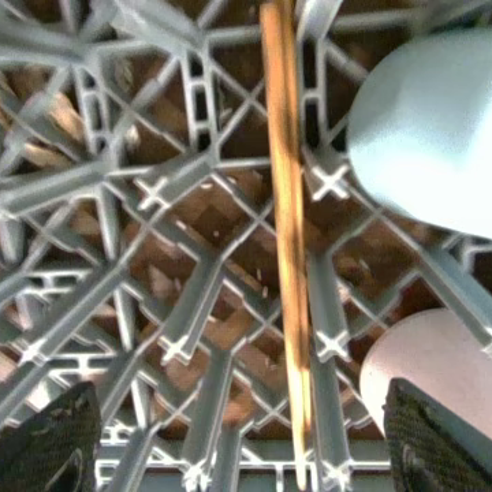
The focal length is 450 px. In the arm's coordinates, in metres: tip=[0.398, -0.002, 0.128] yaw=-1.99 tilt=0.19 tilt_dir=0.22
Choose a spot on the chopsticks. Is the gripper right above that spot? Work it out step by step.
Chopsticks: pixel (284, 246)
Going straight down, the gripper lands at: (274, 242)
Gap right in the image ≈ 0.005 m
Gap up in the image ≈ -0.001 m
Image right, in the arm's axes = (cos(yaw), sin(yaw)) = (cos(-1.99), sin(-1.99)) = (-0.407, -0.913)
Image up, in the arm's axes = (-sin(yaw), cos(yaw)) = (0.913, -0.407)
Move = gap right × image right + gap up × image up = 0.005 × (-0.407, -0.913) + (-0.001) × (0.913, -0.407) = (-0.003, -0.004) m
Goal = tip + move = (0.398, -0.002) + (-0.003, -0.004) = (0.395, -0.006) m
Distance to move = √((-0.003)² + (-0.004)²) = 0.005 m
Lined up (within 0.02 m)? 0.005 < 0.02, so yes
